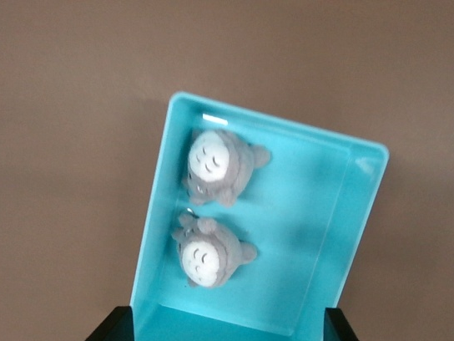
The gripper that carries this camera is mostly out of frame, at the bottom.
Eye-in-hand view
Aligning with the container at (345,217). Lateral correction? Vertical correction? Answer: 13.4 centimeters to the right / 2.3 centimeters up.
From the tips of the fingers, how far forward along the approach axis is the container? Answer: About 25.2 centimeters.
